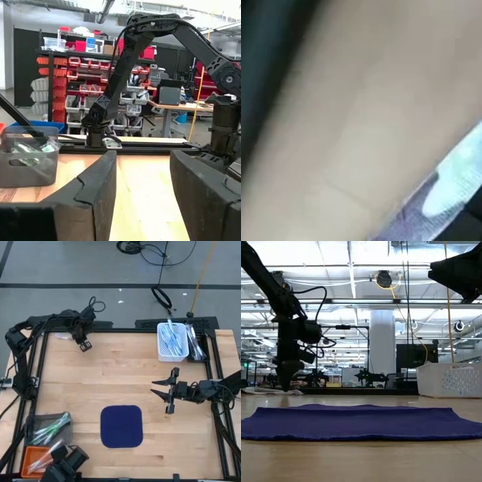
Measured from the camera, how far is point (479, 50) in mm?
108

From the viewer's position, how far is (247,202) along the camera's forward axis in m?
0.16

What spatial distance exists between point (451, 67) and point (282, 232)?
0.08 meters

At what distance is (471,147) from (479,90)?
0.02 metres

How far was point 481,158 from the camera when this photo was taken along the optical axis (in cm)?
11.6

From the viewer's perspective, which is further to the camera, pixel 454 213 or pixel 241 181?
pixel 241 181

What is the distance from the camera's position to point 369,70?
4.84 inches

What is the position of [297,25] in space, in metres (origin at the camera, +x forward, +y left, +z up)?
(0.123, 0.016, 0.025)

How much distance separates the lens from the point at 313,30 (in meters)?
0.12

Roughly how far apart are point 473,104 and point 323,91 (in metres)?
0.04

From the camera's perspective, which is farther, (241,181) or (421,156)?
(241,181)

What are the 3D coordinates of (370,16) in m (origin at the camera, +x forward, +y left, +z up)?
(0.117, -0.003, 0.027)

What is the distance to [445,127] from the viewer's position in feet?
0.39

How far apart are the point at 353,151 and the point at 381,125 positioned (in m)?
0.01

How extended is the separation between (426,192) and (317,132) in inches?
1.44

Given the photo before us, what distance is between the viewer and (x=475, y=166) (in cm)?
11.8

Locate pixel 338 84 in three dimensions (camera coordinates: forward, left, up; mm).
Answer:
(129, 6, 10)

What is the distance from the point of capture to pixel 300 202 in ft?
0.49

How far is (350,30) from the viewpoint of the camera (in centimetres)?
12.1

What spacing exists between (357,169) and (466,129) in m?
0.04
